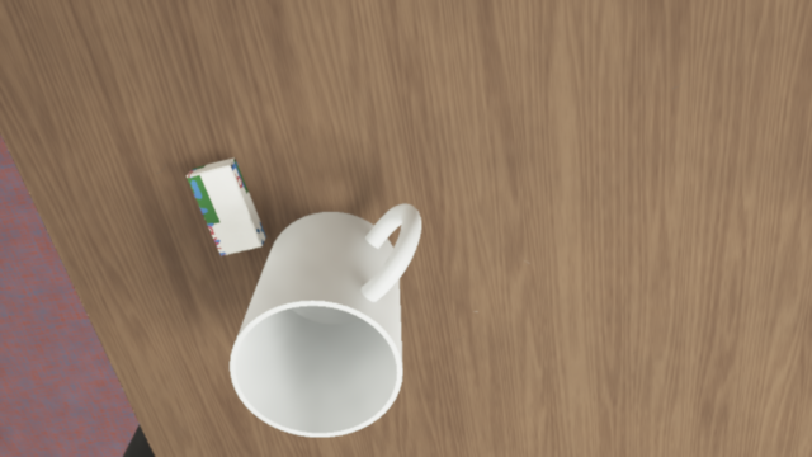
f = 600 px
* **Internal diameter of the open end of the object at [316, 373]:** 7.8 centimetres
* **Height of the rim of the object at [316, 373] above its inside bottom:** 9.5 centimetres
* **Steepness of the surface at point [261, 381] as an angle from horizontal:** 90 deg
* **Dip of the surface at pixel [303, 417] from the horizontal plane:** 90 deg
